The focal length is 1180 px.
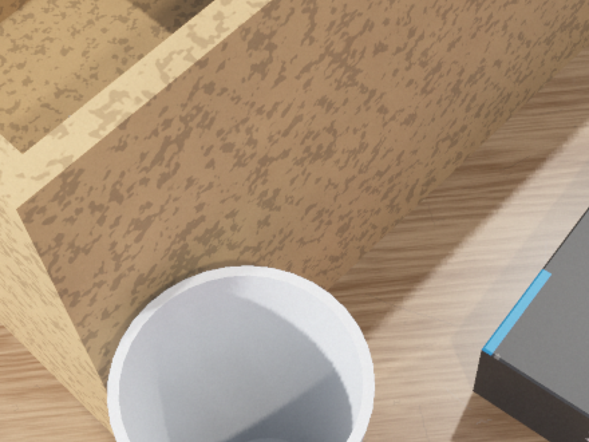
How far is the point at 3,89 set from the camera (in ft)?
1.60

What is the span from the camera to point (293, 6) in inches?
11.62

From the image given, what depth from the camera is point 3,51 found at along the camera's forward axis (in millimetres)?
498

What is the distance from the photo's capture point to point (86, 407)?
1.367 ft

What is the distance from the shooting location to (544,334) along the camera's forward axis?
1.255 feet

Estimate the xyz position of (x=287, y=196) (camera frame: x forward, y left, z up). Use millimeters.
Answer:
(360, 2, 8)

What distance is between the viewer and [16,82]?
48.9cm

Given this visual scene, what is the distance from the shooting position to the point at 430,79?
38.7 cm

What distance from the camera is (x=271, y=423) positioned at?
15.54 inches

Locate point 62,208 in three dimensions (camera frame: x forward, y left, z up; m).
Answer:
(0.272, 0.054, 0.003)

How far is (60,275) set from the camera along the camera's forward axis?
0.951 feet
